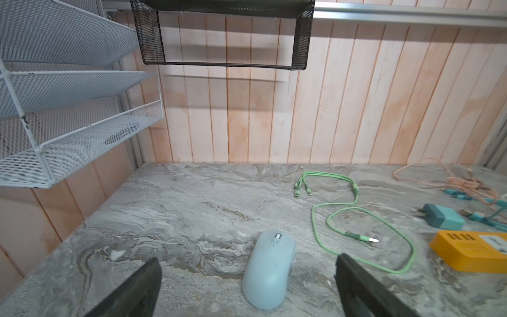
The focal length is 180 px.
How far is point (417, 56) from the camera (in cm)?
49.3
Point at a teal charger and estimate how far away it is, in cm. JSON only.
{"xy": [442, 217], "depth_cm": 33.0}
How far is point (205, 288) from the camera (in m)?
0.236
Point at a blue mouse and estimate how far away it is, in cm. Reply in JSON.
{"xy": [266, 272], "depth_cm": 21.7}
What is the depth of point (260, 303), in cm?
21.3
